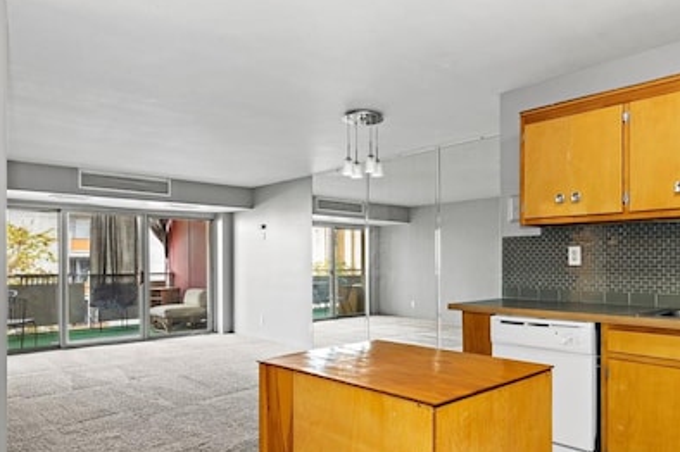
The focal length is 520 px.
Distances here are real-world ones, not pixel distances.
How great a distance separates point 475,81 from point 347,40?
98 centimetres

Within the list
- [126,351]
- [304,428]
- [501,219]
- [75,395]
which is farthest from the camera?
[126,351]

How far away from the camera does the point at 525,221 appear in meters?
3.27

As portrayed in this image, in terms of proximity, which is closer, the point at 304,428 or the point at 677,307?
the point at 304,428

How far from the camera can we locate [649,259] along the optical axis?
297 cm

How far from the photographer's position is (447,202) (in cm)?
506

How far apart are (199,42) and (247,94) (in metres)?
0.87

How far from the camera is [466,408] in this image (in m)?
1.49

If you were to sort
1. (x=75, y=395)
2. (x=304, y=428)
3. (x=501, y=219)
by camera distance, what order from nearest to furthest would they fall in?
(x=304, y=428), (x=501, y=219), (x=75, y=395)

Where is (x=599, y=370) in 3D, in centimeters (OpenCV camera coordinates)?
(136, 75, 254)

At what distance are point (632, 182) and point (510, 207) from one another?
873 millimetres

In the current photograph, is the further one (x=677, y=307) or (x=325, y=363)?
(x=677, y=307)

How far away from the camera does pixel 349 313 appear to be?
22.7ft

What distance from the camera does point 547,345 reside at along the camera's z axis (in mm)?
2730

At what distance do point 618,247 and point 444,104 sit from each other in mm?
1639

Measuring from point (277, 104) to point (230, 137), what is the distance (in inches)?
47.7

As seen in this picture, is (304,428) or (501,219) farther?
(501,219)

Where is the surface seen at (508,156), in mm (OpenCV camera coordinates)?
(1157, -475, 3503)

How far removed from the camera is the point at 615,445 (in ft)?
8.03

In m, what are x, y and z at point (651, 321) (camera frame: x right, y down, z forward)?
(1.50, 0.46, 2.33)

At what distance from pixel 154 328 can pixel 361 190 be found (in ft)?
13.5

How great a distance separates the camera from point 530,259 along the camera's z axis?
366 centimetres

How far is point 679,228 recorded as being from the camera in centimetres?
286
